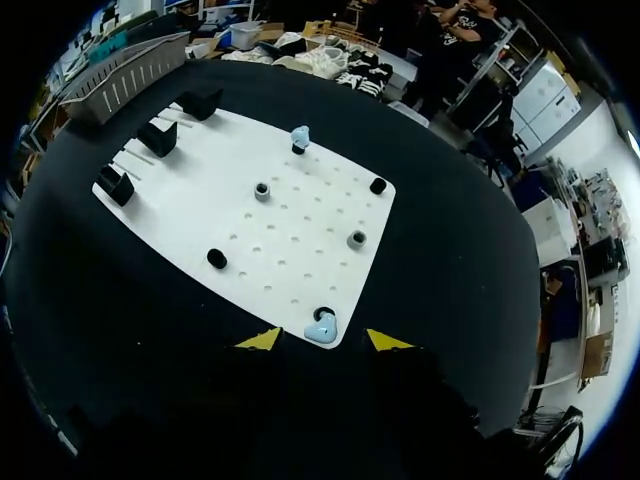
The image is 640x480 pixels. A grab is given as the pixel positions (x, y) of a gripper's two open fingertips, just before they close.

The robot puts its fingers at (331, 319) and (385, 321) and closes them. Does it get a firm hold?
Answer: No

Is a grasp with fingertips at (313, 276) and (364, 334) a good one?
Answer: No

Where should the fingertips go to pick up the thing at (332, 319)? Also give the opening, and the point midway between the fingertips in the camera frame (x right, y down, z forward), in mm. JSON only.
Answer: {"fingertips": [[276, 327], [346, 325]], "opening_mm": 45, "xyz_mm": [-8, 49, 128]}

